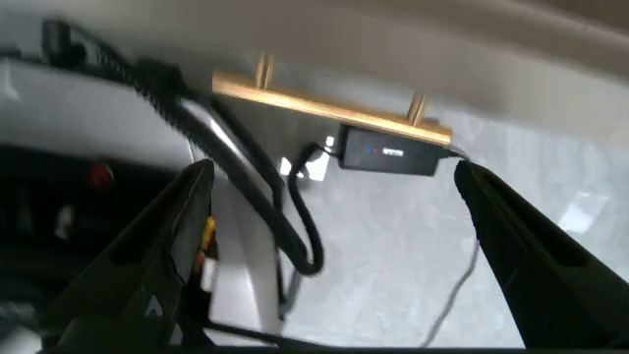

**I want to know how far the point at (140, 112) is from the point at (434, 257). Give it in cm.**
75.8 cm

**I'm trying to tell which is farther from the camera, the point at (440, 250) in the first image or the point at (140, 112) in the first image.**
the point at (440, 250) in the first image

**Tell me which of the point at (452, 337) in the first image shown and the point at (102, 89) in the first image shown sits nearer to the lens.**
the point at (102, 89) in the first image shown

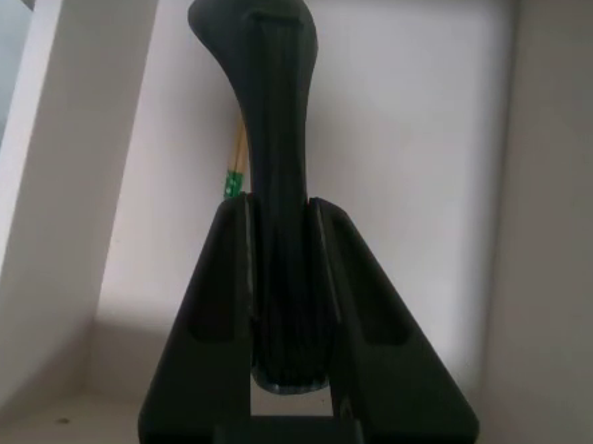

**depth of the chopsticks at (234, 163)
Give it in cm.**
39.0 cm

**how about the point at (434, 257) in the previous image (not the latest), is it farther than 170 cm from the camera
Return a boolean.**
false

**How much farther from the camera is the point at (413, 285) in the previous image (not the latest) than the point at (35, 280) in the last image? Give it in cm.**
59.9 cm

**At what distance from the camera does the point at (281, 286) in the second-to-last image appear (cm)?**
54.7 cm

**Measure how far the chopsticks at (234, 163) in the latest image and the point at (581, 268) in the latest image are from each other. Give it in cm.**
26.3 cm

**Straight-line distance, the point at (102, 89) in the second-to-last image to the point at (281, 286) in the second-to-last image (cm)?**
39.0 cm

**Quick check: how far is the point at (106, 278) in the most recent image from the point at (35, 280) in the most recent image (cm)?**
10.2 cm

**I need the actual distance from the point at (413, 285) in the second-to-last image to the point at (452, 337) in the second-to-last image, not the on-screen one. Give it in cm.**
28.2 cm

